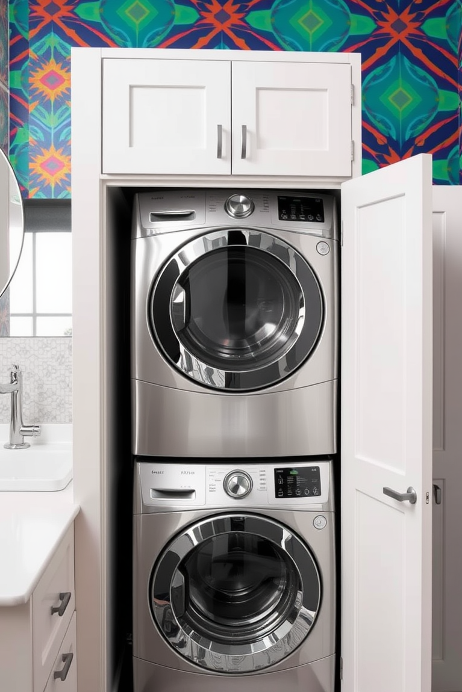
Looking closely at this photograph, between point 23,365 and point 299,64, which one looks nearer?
point 299,64

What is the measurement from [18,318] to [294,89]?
1321 mm

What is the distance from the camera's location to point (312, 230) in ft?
7.21

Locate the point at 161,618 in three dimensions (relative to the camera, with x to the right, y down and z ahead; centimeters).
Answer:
(-22, 87, 216)

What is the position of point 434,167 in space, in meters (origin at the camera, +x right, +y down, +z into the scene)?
(0.81, -0.71, 2.79)

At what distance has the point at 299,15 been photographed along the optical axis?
2815 millimetres

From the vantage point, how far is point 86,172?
6.70 feet

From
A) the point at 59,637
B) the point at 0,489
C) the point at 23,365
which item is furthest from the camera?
the point at 23,365

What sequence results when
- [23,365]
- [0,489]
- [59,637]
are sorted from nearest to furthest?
[59,637], [0,489], [23,365]

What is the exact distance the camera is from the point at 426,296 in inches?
70.6

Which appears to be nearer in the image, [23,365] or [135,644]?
[135,644]

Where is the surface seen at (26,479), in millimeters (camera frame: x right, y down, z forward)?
(-664, 434, 2237)

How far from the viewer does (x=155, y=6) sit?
2.81 metres

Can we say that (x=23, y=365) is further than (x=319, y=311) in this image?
Yes

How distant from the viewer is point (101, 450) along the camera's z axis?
2010 millimetres

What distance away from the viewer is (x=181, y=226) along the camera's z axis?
2175 millimetres

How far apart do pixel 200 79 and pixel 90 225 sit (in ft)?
1.74

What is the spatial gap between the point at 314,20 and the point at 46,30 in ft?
3.47

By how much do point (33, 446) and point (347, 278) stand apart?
1307 millimetres

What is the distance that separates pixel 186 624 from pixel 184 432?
0.62m

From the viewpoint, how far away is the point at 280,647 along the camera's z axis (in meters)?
2.16

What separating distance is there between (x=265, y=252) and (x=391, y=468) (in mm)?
770

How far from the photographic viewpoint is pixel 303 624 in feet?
7.10
